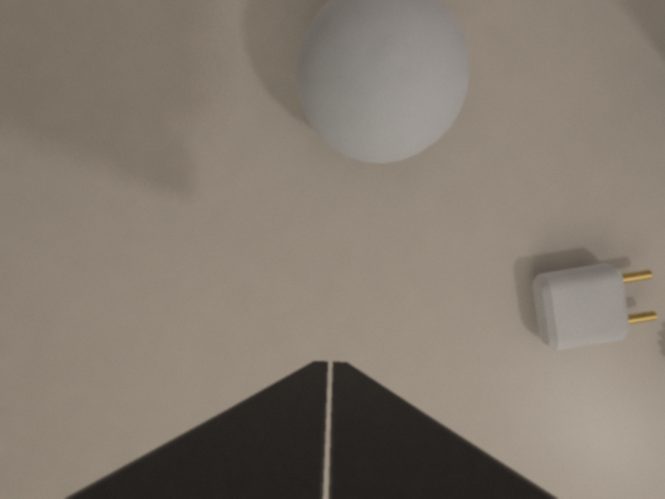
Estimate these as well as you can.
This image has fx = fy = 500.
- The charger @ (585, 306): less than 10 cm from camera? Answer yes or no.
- No
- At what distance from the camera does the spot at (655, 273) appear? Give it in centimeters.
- The depth is 23.4 cm.
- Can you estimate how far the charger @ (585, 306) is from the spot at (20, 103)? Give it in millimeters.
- Best guess: 272 mm.
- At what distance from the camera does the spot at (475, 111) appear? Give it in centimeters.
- The camera is 22.9 cm from the spot at (475, 111).
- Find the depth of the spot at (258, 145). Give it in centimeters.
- Roughly 23.3 cm from the viewpoint.
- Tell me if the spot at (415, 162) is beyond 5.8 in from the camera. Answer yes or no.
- Yes
